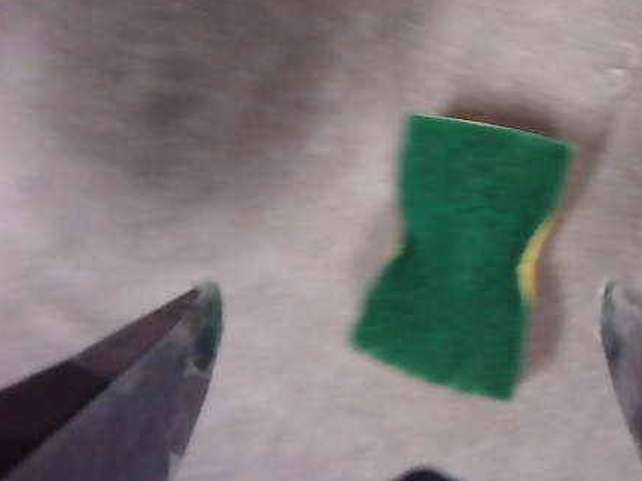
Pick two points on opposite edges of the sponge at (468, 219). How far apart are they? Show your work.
Physical span ≈ 9.7 cm
Edge pixels: (429, 379), (492, 125)
Span in the image = √((492 − 429)² + (379 − 125)²) = 262 px
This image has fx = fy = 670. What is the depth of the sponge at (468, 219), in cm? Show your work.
Distance = focal length × physical span / span in the image = 670 × 9.7 / 262 = 24.8 cm
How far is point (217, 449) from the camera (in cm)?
30.0
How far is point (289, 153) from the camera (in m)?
0.307
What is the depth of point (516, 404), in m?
0.273
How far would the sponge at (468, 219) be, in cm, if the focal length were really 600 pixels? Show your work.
Distance = focal length × physical span / span in the image = 600 × 9.7 / 262 = 22.2 cm
